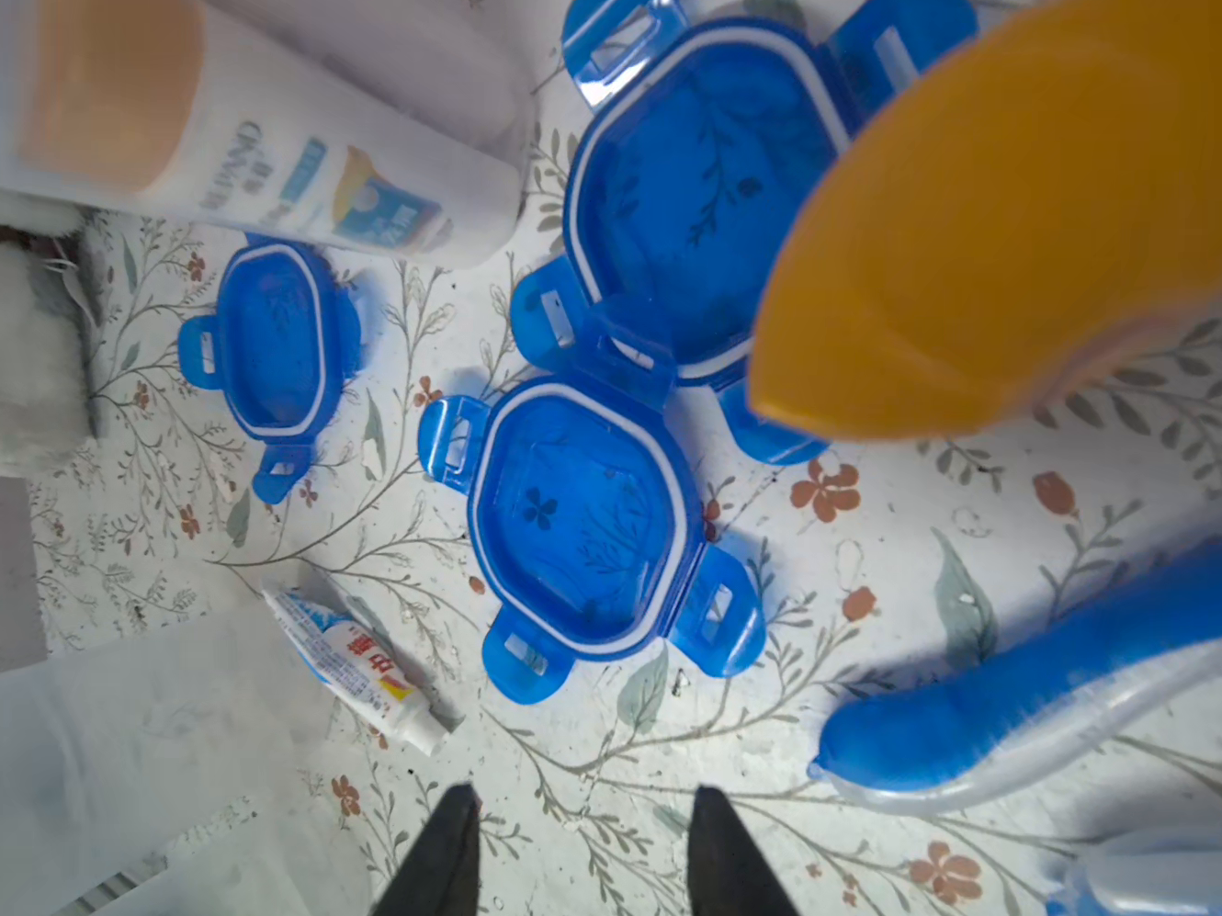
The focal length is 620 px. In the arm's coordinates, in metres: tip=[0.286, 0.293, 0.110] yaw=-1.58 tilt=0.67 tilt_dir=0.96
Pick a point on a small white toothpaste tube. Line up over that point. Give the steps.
Small white toothpaste tube: pixel (343, 652)
Where the gripper would land: (762, 647)
Offset right in the picture ≈ -0.176 m
Offset up in the picture ≈ -0.037 m
Picture right, in the arm's axes = (cos(yaw), sin(yaw)) = (cos(-1.58), sin(-1.58)) = (-0.009, -1.000)
Picture up, in the arm's axes = (-sin(yaw), cos(yaw)) = (1.000, -0.009)
Move = offset right × picture right + offset up × picture up = -0.176 × (-0.009, -1.000) + (-0.037) × (1.000, -0.009) = (-0.035, 0.176) m
Goal = tip + move = (0.286, 0.293) + (-0.035, 0.176) = (0.251, 0.469) m
Length of the move = √((-0.035)² + 0.176²) = 0.179 m
Lined up already (within 0.02 m)? 0.179 ≥ 0.02, so no
